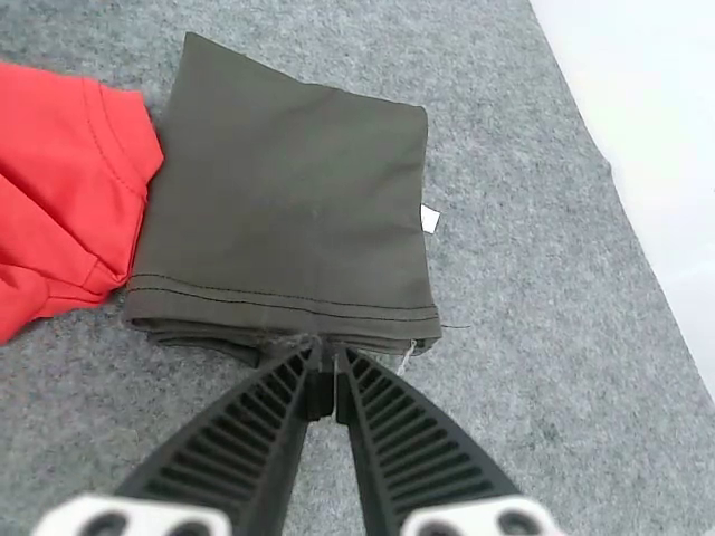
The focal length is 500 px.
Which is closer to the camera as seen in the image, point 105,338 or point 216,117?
point 105,338

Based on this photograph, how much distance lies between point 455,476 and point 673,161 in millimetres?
434

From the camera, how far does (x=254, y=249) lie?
23.7 centimetres

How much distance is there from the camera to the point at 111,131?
0.22m

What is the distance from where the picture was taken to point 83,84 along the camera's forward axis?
217 millimetres

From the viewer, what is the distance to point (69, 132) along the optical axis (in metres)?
0.21

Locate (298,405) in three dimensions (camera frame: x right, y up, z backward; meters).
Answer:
(-0.015, -0.029, -0.107)

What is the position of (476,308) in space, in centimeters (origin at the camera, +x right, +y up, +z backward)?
(7.1, -2.6, -33.2)

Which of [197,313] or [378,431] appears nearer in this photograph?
[378,431]

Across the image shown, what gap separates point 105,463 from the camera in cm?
19.9

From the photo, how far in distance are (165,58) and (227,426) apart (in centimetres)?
25.3

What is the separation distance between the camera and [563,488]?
0.31 m

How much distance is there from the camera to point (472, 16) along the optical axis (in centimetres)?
45.8

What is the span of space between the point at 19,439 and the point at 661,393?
0.42 metres

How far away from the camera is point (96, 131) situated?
0.699 ft

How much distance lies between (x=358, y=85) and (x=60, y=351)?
0.25 m

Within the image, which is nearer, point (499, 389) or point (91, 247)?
point (91, 247)

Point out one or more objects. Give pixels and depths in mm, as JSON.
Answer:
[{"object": "dark shirt", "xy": [292, 201], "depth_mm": 261}]
